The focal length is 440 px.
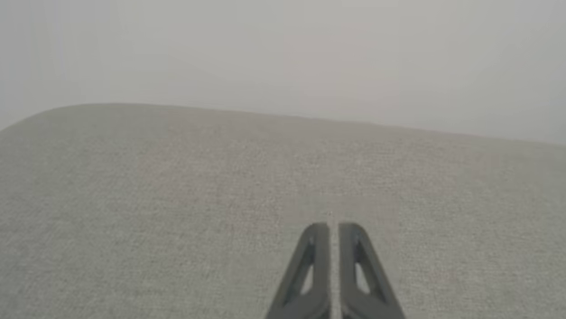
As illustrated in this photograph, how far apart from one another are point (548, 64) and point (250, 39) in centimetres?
46.9

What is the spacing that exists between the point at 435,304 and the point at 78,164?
0.314 m

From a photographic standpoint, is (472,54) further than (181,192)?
Yes

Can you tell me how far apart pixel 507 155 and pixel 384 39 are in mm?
317

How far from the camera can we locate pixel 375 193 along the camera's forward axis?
34.9 centimetres

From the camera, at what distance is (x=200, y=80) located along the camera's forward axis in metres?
0.749

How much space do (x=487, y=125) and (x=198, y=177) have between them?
1.776ft

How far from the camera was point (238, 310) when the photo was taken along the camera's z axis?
9.81 inches

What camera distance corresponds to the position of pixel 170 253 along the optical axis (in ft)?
0.951

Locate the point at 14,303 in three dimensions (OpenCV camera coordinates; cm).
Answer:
(-14.9, 8.1, 25.9)

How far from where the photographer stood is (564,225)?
0.316 metres

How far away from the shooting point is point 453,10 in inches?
25.34

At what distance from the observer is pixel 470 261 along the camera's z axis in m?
0.280

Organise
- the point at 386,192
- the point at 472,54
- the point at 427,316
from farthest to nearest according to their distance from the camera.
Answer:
1. the point at 472,54
2. the point at 386,192
3. the point at 427,316

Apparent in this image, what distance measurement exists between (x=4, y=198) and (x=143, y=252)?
14.1 centimetres

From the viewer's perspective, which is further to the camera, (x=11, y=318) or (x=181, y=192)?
(x=181, y=192)

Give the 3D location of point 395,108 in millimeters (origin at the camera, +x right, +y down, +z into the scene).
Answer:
(189, -85, 725)

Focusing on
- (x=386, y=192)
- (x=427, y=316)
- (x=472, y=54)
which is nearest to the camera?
(x=427, y=316)

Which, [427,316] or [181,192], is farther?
[181,192]

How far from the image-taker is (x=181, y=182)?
1.197 ft

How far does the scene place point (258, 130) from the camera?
468 millimetres

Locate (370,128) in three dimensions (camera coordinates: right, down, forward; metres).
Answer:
(0.099, -0.035, 0.488)

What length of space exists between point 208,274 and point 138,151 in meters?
0.185
